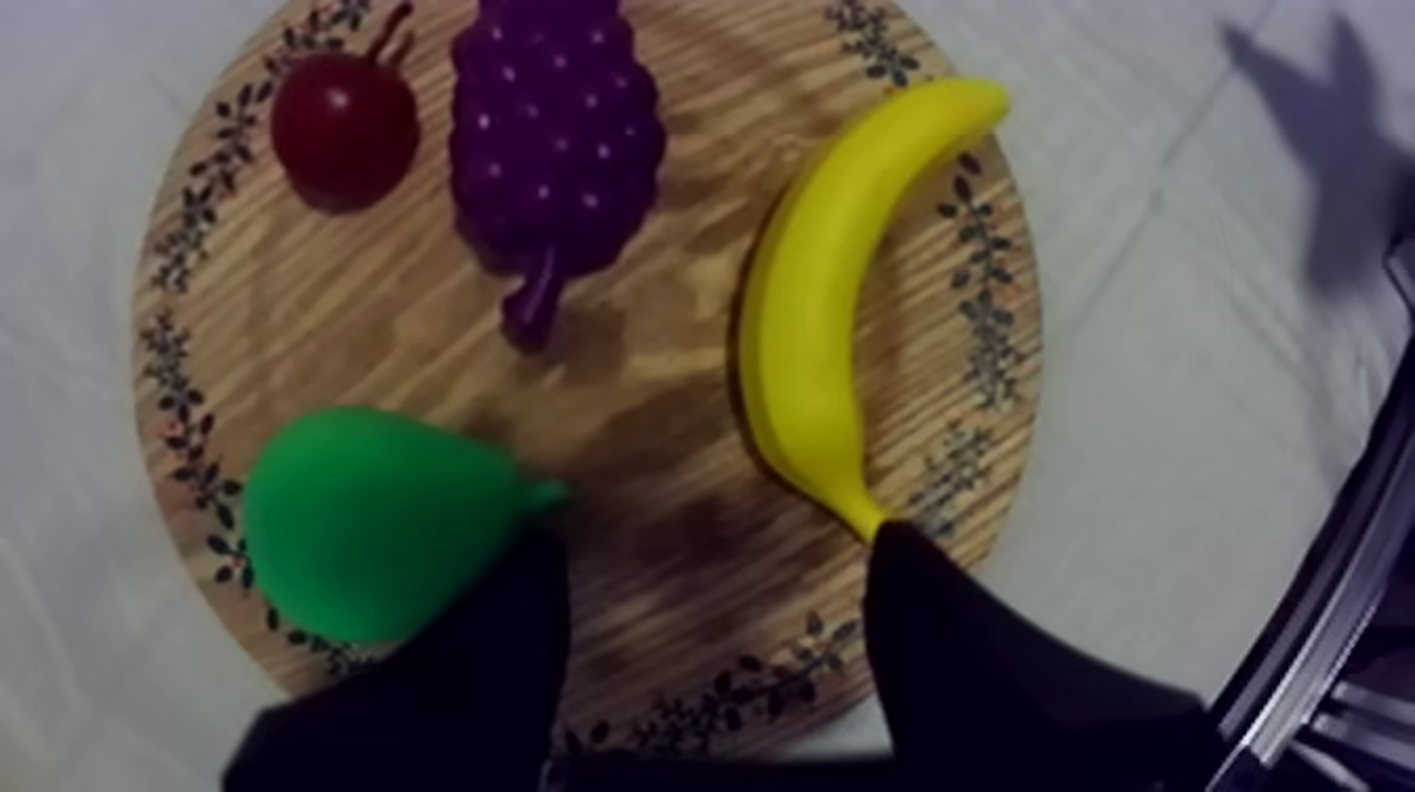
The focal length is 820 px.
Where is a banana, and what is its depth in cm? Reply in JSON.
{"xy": [809, 338], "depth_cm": 24.0}
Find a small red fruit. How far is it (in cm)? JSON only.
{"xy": [344, 129], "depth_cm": 23.2}
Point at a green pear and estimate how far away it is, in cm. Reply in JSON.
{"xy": [380, 515], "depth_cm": 21.1}
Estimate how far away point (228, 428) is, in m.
0.253
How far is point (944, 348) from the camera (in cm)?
26.8
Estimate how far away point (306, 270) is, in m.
0.264
